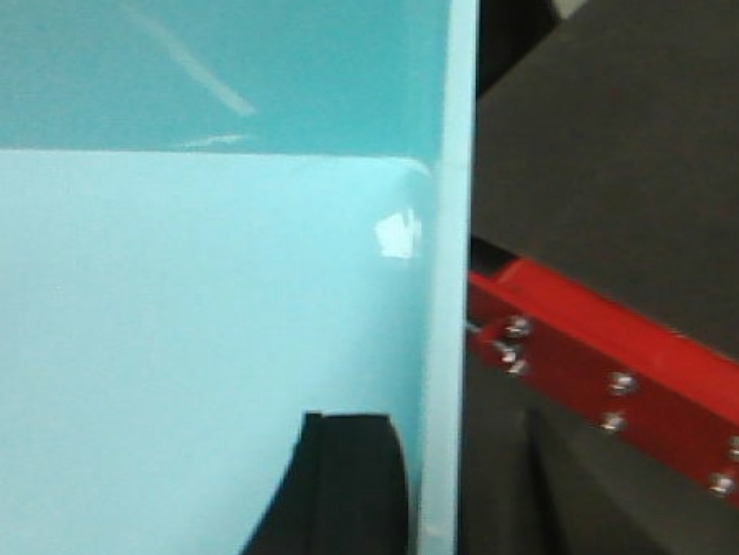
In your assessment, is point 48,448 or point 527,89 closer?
point 48,448

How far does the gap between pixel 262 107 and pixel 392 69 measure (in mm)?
39

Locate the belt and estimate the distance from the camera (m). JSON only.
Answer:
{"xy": [716, 127], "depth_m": 0.674}

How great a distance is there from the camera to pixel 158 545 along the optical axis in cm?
19.1

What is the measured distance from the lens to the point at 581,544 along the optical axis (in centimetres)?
8.3

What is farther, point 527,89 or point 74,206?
point 527,89

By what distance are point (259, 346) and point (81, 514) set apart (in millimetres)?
56

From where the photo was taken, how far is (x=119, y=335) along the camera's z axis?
0.703 ft

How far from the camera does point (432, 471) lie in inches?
3.62

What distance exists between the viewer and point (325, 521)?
0.088 m

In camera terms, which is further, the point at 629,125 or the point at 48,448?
the point at 629,125

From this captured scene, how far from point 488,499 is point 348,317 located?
0.127 m

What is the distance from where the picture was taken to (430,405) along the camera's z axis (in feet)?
0.346

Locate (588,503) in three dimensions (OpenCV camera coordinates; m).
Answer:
(0.024, 0.025, 0.090)

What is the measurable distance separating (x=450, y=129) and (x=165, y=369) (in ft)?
0.366

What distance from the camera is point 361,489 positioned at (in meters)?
0.093

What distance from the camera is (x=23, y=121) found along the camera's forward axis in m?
0.239

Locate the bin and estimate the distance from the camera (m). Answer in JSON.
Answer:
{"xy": [140, 292], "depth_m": 0.219}

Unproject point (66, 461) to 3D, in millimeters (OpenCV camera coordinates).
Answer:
(-71, 43, 200)
